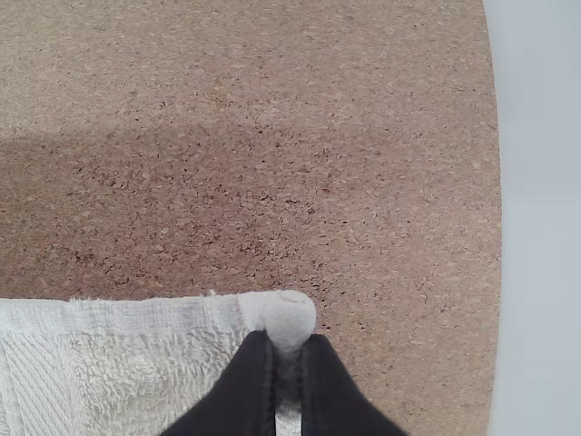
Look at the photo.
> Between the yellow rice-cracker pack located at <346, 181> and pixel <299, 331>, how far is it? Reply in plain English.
This image doesn't seem to have a yellow rice-cracker pack in it.
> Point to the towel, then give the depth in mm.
<135, 360>, 138 millimetres
